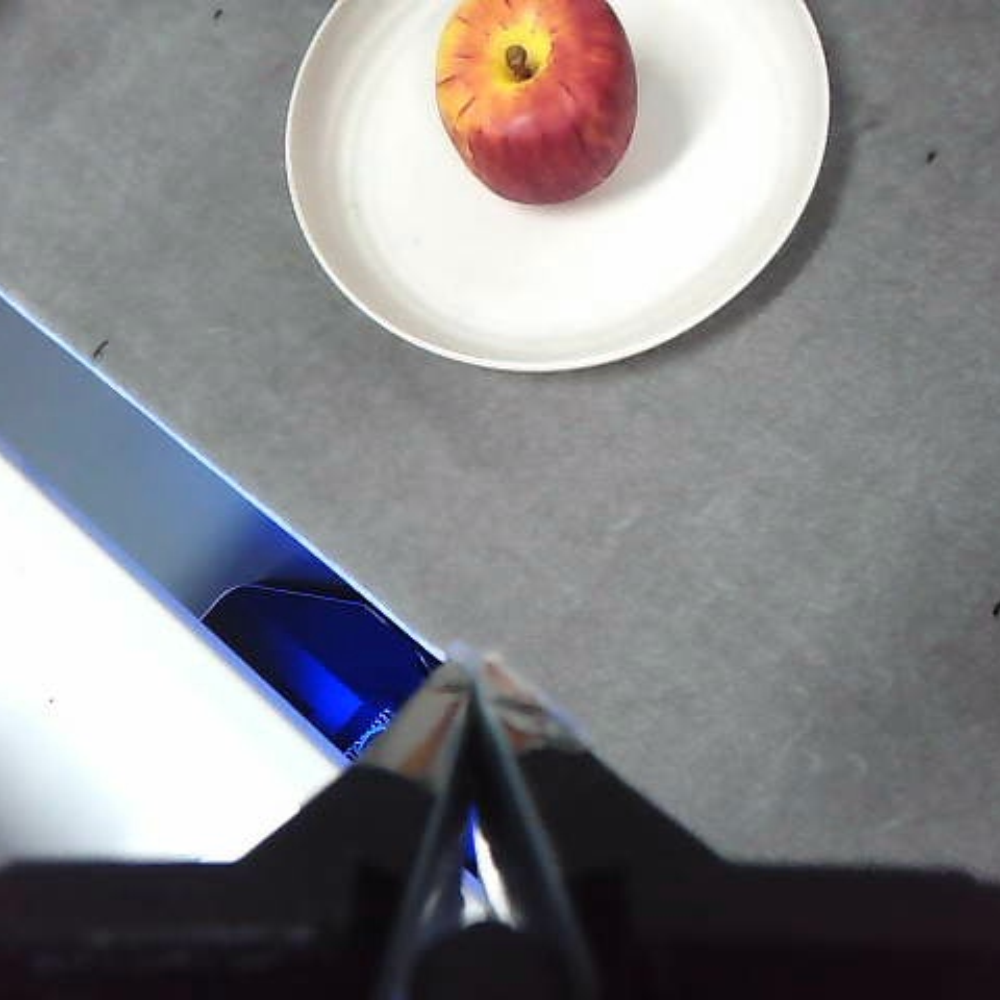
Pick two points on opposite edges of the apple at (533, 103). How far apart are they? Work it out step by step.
Actual size ≈ 6.8 cm
Edge pixels: (436, 103), (636, 103)
Apparent size = 636 - 436 = 200 px
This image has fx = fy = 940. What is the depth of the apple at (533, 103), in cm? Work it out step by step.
Distance from the camera = focal length × actual size / apparent size = 940 × 6.8 / 200 = 32.0 cm
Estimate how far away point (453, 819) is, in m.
0.108
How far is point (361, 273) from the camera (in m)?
0.361
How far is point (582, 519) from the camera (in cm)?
33.9
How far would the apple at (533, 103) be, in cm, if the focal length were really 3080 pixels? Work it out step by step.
Distance from the camera = focal length × actual size / apparent size = 3080 × 6.8 / 200 = 104.7 cm
